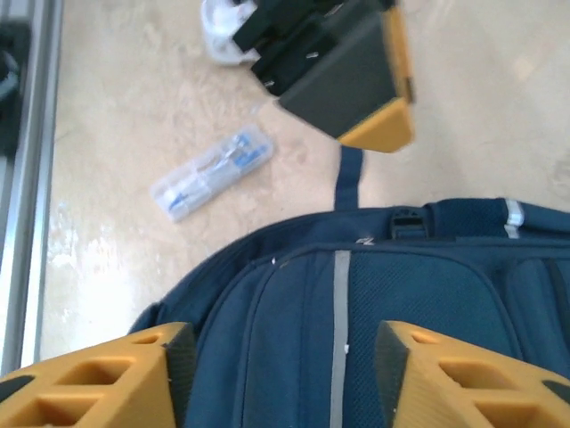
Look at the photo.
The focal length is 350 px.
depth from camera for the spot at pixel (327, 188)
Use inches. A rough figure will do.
Estimated at 14 inches.
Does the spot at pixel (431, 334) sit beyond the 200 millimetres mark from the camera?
nope
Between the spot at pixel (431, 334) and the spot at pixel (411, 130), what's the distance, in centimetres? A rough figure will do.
About 12 centimetres apart.
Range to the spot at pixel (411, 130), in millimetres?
Approximately 172 millimetres.
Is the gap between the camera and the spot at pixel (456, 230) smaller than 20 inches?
yep
